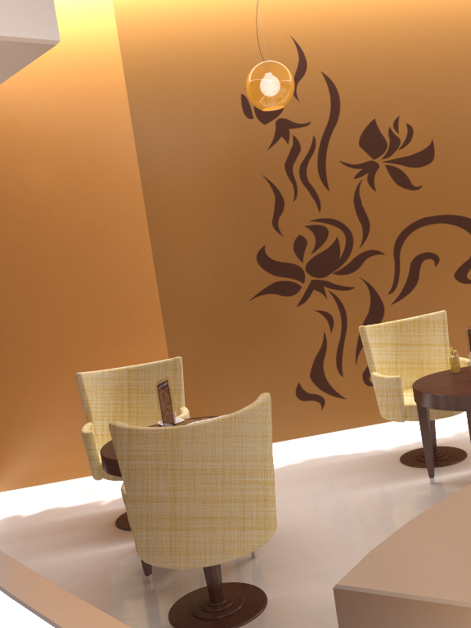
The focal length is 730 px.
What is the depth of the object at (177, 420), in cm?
445.4
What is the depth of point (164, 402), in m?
4.13
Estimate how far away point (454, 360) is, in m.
4.73
